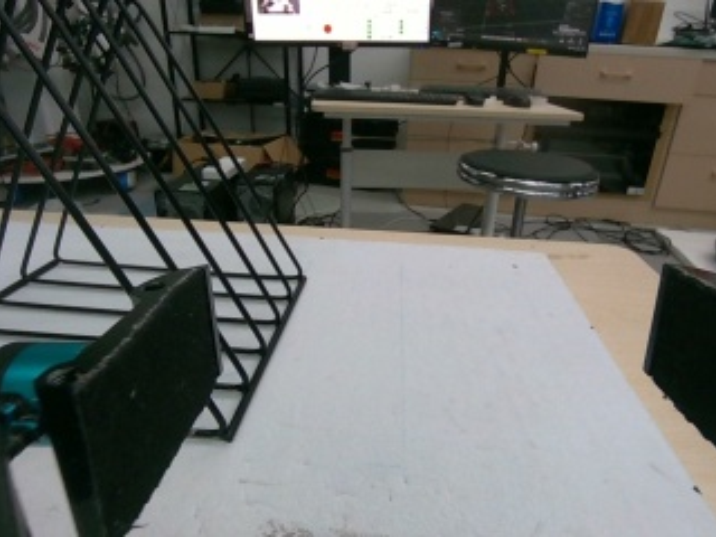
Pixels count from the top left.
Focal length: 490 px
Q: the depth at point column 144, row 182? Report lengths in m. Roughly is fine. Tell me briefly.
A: Maybe 2.9 metres.
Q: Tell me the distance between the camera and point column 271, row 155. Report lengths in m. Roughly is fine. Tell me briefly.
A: 2.6 metres, roughly.
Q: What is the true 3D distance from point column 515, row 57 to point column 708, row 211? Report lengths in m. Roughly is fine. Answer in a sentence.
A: It comes to 1.3 metres.
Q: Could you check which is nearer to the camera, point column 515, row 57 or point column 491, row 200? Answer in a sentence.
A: I'd say point column 491, row 200.
